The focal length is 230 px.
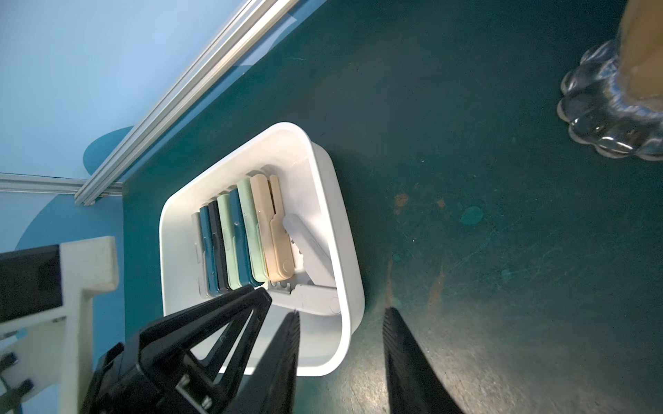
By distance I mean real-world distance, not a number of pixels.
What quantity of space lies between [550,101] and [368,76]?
0.178 metres

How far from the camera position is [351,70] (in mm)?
300

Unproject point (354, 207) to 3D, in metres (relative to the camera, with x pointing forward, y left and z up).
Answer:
(0.287, -0.030, -0.008)

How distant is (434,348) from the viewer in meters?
0.231

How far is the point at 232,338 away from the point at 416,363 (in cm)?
14.4

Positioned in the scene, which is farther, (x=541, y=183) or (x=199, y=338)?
(x=541, y=183)

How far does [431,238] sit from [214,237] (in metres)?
0.319

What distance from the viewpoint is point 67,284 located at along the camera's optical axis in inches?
4.63

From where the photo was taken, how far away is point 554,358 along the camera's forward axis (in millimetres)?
185

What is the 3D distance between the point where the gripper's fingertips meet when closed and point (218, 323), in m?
0.099

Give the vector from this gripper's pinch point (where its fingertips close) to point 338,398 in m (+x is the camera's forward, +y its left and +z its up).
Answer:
(0.188, -0.005, -0.174)

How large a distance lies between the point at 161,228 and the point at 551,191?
0.522m

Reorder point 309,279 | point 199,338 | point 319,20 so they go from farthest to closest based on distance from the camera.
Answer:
point 319,20 > point 309,279 > point 199,338

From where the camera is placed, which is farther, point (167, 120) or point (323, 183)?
point (167, 120)

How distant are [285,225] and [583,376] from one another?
0.304 metres

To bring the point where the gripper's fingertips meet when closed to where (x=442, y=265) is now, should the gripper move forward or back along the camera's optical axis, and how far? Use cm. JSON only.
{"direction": "forward", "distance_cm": 13.7}

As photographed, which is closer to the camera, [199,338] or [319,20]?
[199,338]

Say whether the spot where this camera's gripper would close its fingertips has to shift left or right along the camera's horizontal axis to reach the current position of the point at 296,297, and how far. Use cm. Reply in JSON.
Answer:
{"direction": "left", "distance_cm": 4.7}

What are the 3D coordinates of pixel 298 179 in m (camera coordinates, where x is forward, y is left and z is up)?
(0.330, 0.044, 0.027)

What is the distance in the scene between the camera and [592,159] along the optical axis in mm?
180

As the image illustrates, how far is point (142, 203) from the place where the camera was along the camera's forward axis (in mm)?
623

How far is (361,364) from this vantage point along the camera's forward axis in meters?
0.270

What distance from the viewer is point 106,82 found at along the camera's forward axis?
0.384 m

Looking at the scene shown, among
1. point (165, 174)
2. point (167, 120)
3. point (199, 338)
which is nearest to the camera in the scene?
point (199, 338)

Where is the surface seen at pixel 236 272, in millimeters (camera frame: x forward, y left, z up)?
(337, 136, -98)

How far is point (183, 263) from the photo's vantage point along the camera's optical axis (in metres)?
0.410

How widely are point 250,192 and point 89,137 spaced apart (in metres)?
0.449
